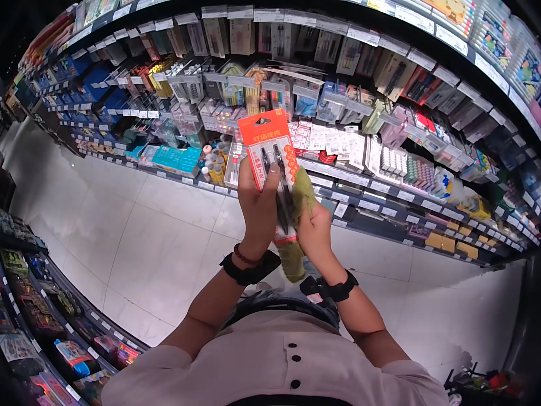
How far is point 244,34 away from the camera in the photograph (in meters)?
0.549

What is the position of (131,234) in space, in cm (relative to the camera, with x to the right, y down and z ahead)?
(-115.9, 25.9, 143.3)

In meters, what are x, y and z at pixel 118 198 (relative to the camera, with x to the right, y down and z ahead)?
(-1.405, -0.046, 1.539)

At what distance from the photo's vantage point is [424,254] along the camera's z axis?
127.4cm

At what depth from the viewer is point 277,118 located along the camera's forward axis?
0.277 metres

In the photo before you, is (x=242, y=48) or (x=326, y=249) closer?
(x=326, y=249)

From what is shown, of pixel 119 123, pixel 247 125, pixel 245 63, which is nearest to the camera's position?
pixel 247 125

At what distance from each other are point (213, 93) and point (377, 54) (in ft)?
2.444

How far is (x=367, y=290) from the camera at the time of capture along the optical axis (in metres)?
1.312

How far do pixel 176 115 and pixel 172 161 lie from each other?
1.421 feet

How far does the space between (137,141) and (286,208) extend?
5.138 ft

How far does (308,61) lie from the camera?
71.4cm

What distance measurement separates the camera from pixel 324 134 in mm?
855

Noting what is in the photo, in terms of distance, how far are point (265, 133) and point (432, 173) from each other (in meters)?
0.949

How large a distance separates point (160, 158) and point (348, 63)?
4.407ft

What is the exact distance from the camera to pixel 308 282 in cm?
35.9

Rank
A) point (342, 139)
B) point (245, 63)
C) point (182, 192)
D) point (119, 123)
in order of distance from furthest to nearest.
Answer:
1. point (182, 192)
2. point (119, 123)
3. point (342, 139)
4. point (245, 63)

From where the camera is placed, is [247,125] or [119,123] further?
[119,123]

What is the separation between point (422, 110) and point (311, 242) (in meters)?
0.796

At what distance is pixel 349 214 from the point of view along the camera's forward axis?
1.306m

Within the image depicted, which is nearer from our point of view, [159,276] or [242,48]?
[242,48]

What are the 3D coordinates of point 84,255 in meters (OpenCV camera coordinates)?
(-1.678, 0.467, 1.260)

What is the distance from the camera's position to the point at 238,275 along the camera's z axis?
30.5 centimetres
